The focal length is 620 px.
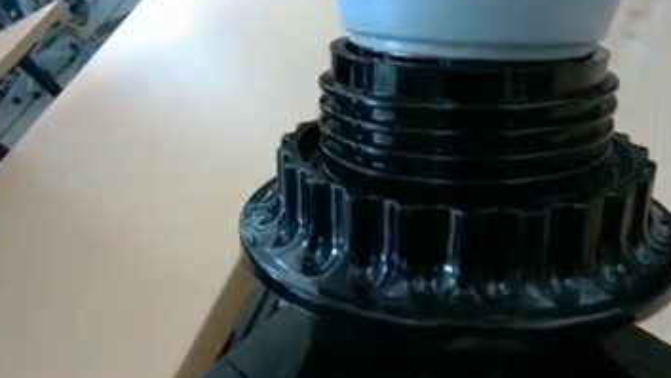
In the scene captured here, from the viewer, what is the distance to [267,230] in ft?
0.260

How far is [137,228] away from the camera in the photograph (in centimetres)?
60.9

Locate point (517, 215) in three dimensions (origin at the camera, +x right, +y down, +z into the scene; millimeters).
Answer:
(19, 3, 63)

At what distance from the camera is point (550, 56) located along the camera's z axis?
68 millimetres

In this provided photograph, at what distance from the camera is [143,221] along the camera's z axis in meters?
0.612

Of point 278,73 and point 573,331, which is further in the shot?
point 278,73

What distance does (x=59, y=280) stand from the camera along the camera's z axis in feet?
2.079

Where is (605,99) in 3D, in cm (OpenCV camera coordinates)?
(3.2, -1.1, 7.0)

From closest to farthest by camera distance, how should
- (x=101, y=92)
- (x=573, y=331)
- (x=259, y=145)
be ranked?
(x=573, y=331) < (x=259, y=145) < (x=101, y=92)

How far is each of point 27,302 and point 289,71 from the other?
35.6 centimetres

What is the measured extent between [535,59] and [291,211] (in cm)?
3.4

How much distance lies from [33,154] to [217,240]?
0.609 metres

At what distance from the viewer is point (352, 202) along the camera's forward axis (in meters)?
0.069

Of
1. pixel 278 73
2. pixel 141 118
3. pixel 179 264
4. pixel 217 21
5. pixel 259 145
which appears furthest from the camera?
pixel 217 21

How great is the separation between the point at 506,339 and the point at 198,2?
1033 millimetres

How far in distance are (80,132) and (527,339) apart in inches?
37.18

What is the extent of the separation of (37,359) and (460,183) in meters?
0.581

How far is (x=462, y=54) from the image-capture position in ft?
0.221

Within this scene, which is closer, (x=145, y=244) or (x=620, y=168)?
(x=620, y=168)

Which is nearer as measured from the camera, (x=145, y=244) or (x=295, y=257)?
(x=295, y=257)

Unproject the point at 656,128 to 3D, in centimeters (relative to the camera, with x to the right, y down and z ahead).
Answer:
(18.1, -3.4, 33.3)

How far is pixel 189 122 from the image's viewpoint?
70.9 cm

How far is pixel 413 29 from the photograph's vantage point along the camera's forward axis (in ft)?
0.224
